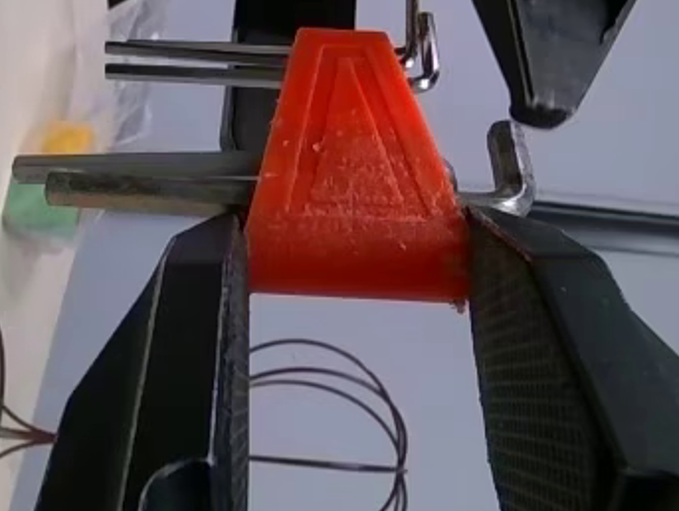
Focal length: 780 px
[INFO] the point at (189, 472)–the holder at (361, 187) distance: 5 centimeters.
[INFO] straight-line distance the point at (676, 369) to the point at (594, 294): 1 centimeter.
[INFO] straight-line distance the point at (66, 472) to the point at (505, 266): 5 centimeters.
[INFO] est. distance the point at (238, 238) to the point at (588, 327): 4 centimeters.
